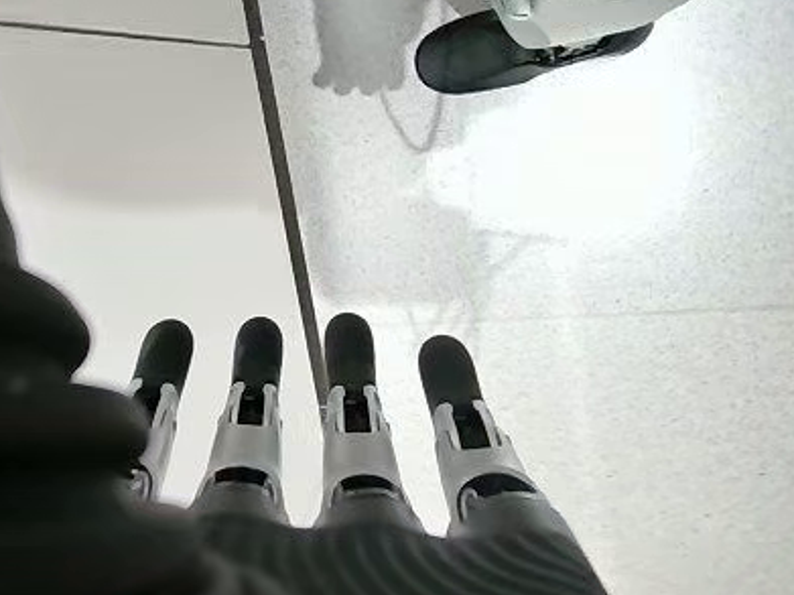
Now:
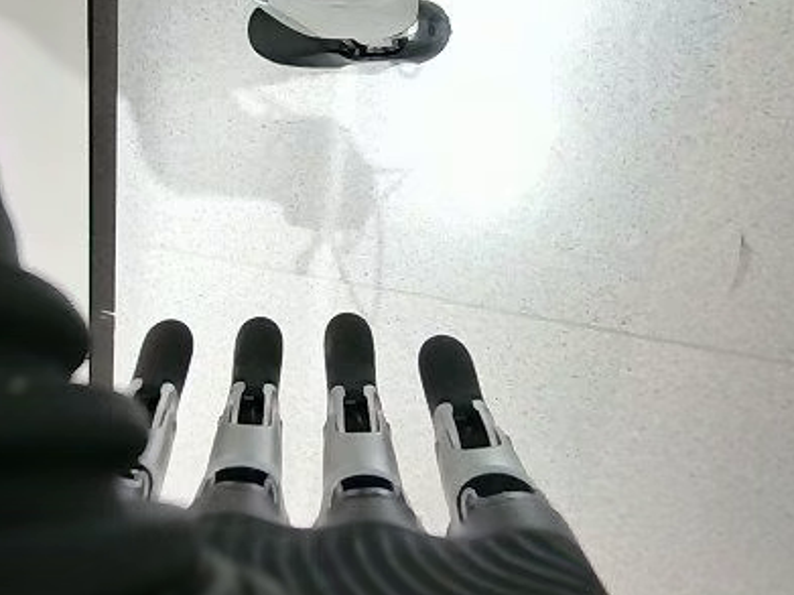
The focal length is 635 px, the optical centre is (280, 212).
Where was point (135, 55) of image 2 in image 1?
[301, 135]
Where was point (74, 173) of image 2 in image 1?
[281, 264]
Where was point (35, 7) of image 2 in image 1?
[225, 106]
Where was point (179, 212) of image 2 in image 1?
[380, 281]
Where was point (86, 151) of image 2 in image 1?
[285, 239]
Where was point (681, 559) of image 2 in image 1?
out of view
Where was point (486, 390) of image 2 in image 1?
out of view
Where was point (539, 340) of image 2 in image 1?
out of view
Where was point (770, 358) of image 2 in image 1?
out of view
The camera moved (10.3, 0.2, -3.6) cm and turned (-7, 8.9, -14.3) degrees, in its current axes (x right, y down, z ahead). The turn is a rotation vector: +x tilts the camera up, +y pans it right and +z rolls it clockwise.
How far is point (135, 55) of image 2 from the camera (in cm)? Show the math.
In image 1: (301, 135)
Lens distortion: small
Corrected for the turn = (301, 135) rotated by (7, -8.9, 14.3) degrees = (231, 50)
Parallax in x = 231 − 135 = 96 px
Pixels from centre = 231 − 280 = -49 px
Depth = (focal length × move right − pixels from centre × move ahead) / parallax = (635 × 10.3 − (-49) × (-3.6)) / 96 = (6540.5 − 176.4) / 96 = 6364.1 / 96 = 66.3 cm
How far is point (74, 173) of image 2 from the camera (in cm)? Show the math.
In image 1: (281, 264)
Lens distortion: small
Corrected for the turn = (281, 264) rotated by (7, -8.9, 14.3) degrees = (179, 173)
Parallax in x = 179 − 74 = 105 px
Pixels from centre = 179 − 280 = -101 px
Depth = (focal length × move right − pixels from centre × move ahead) / parallax = (635 × 10.3 − (-101) × (-3.6)) / 105 = (6540.5 − 363.6) / 105 = 6176.9 / 105 = 58.8 cm
